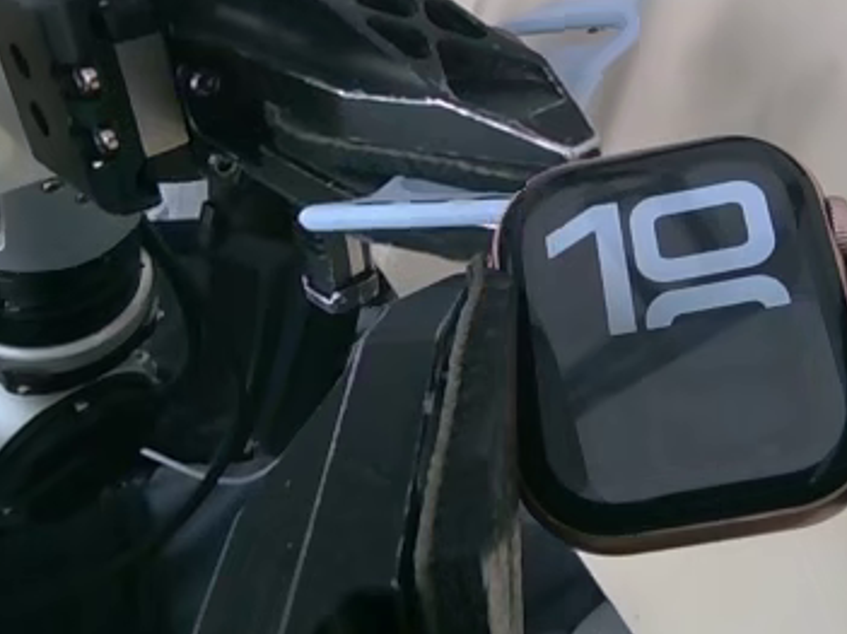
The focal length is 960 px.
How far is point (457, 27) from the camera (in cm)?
12.9
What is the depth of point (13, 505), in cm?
29.0
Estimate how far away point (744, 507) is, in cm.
8.2
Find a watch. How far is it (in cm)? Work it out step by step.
Position in the image: (691, 336)
Edge pixels: (649, 151), (713, 536)
Size in pixels = sqrt((713 - 649)**2 + (536 - 151)**2) = 390 px
Real size ~ 3.8 cm
Distance from the camera = focal length * real size / size in pixels = 960 * 3.8 / 390 = 9.4 cm
